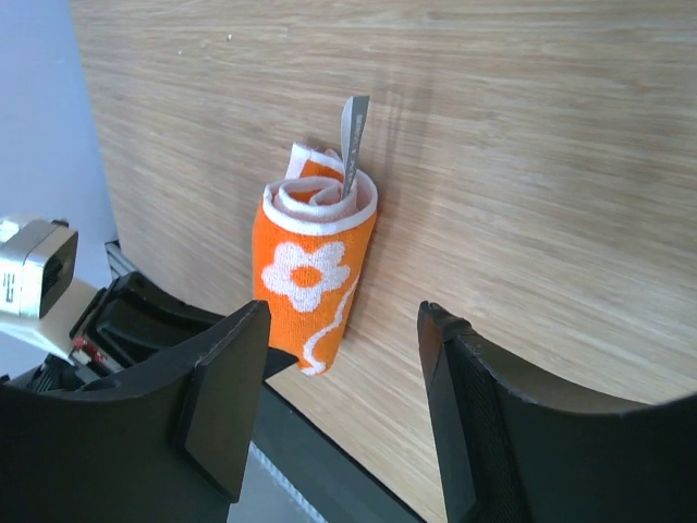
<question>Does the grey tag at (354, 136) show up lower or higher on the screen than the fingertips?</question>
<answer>higher</answer>
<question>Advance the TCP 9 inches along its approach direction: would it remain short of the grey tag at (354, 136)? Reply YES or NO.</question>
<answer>NO</answer>
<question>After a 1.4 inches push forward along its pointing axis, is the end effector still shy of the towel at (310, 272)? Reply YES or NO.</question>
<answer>YES</answer>
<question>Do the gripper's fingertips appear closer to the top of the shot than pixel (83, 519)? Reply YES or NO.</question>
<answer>YES</answer>
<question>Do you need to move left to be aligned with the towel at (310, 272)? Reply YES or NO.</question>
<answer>YES</answer>
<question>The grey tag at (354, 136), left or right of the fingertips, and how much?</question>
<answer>right by 0.2 inches</answer>
